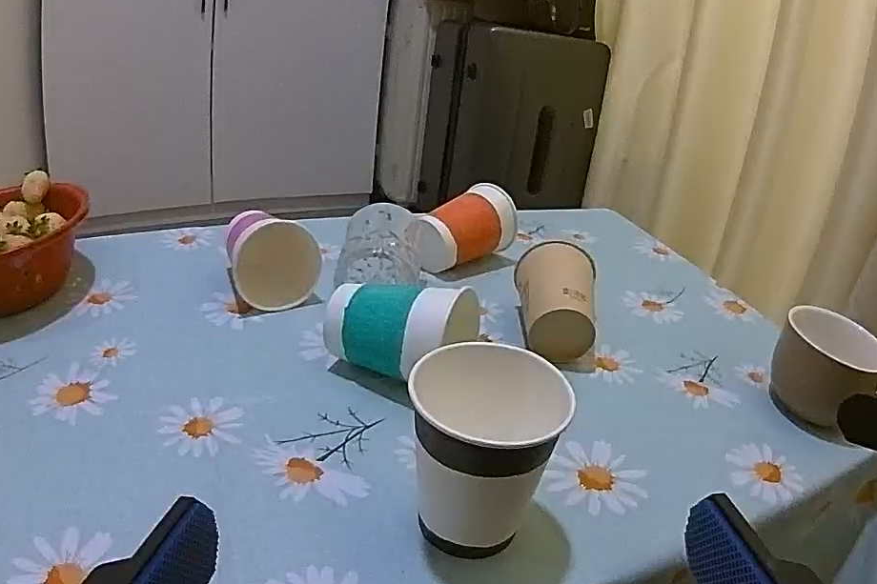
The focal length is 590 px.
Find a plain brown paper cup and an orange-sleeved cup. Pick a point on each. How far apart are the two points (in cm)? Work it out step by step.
Plain brown paper cup: at (556, 300), depth ≈ 43.1 cm
Orange-sleeved cup: at (468, 227), depth ≈ 54.5 cm
Gap in the image plane ≈ 9.9 cm
Depth gap = 54.5 - 43.1 = 11.4 cm
Straight-line distance = √(gap in the image plane² + depth gap²) = √(9.9² + 11.4²) = 15.1 cm
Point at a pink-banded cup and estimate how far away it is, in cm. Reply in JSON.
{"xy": [275, 260], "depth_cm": 45.1}
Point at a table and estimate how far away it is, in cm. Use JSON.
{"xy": [6, 465], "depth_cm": 27.7}
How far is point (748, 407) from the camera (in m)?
0.431
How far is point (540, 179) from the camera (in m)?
1.435
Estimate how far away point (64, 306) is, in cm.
42.9
